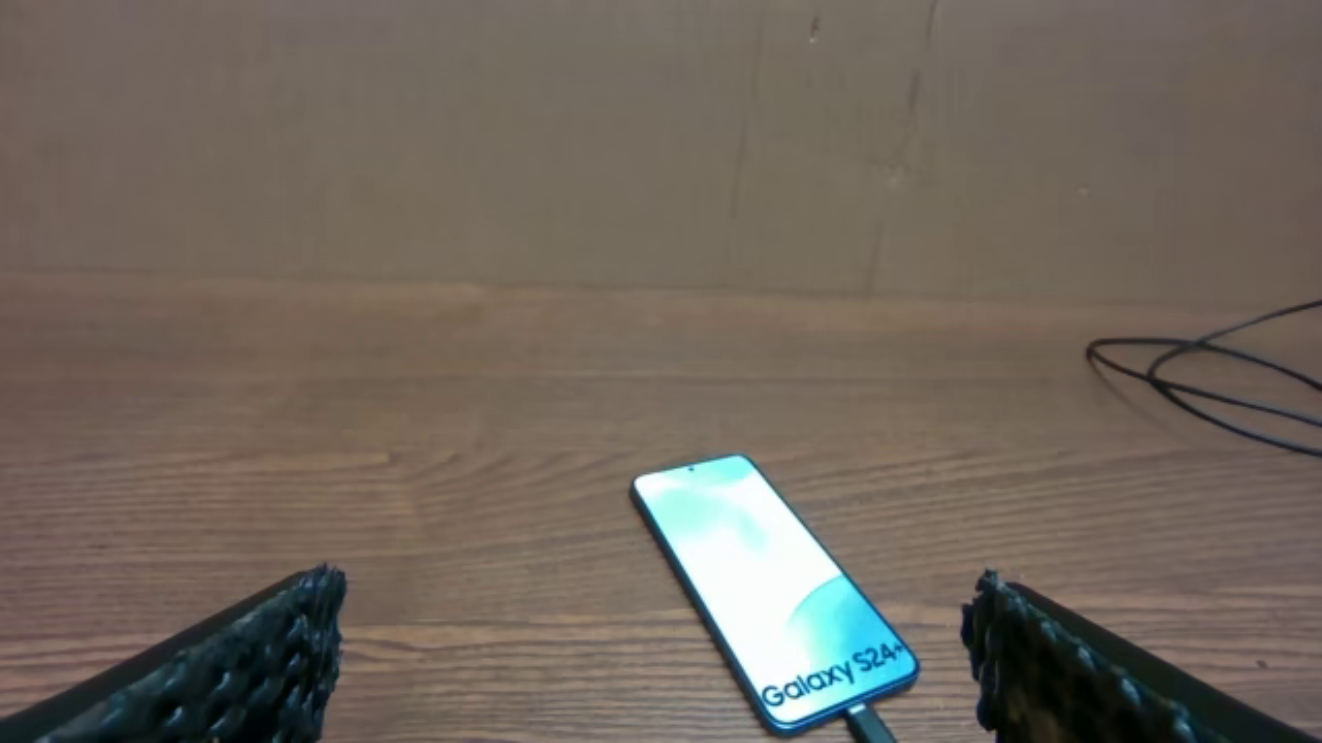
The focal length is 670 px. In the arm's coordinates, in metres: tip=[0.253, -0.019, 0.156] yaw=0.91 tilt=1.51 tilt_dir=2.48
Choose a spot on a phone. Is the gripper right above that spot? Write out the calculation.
Phone: at (814, 651)
Going straight down, the gripper lands: below the image
Offset right in the image ≈ 0.080 m
Offset up in the image ≈ 0.122 m
Image right, in the arm's axes = (cos(yaw), sin(yaw)) = (cos(0.91), sin(0.91)) = (0.614, 0.790)
Image up, in the arm's axes = (-sin(yaw), cos(yaw)) = (-0.790, 0.614)
Move = offset right × image right + offset up × image up = 0.080 × (0.614, 0.790) + 0.122 × (-0.790, 0.614) = (-0.047, 0.138) m
New position = tip + move = (0.253, -0.019) + (-0.047, 0.138) = (0.206, 0.119) m
Distance to move = √((-0.047)² + 0.138²) = 0.146 m
Lined up (within 0.02 m)? 0.146 ≥ 0.02, so no
